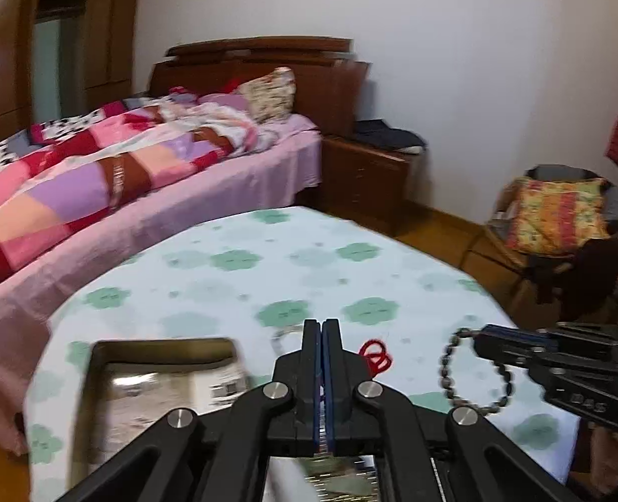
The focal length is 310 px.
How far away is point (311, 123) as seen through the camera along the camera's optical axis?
1.74 meters

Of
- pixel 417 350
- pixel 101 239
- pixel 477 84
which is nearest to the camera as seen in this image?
pixel 417 350

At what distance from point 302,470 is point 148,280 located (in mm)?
304

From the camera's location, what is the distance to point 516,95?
1320 millimetres

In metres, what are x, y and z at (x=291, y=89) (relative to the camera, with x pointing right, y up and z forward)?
(-0.109, 0.978, 1.690)

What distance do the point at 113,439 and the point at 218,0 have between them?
9.395ft

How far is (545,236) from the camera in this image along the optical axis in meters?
0.86

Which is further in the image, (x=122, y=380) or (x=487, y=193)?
(x=487, y=193)

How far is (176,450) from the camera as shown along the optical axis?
54mm

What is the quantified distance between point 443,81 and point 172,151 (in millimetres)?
1527

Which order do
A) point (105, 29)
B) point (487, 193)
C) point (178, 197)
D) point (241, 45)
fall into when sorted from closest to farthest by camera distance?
point (178, 197)
point (487, 193)
point (241, 45)
point (105, 29)

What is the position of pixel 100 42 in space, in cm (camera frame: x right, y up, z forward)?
(-217.2, 213.5, 205.8)

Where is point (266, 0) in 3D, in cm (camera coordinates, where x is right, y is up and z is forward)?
(-33.2, 185.1, 170.7)

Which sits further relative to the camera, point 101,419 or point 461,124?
point 461,124

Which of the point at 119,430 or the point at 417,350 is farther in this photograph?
the point at 417,350

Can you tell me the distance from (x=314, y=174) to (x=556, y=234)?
1278 mm

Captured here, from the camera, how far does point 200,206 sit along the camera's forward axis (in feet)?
3.43

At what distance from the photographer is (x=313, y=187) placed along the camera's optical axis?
1817 mm

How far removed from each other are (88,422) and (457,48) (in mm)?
2066

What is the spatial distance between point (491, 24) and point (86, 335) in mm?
2123

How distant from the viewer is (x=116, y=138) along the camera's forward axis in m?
1.01

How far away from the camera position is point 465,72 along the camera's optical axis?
4.621 feet

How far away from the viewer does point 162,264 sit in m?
0.41
